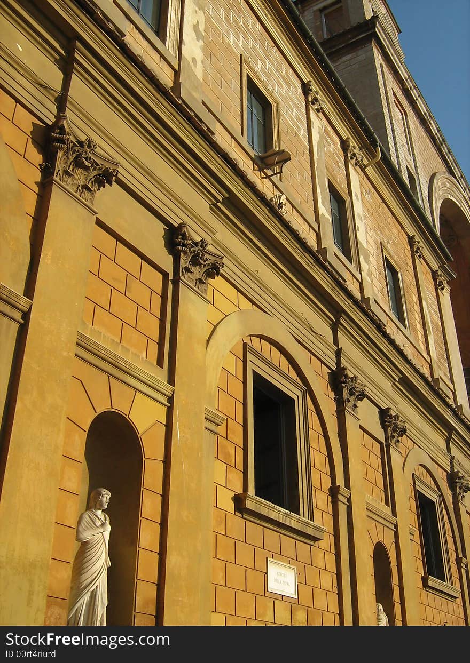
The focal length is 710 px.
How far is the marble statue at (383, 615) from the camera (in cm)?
1110.9
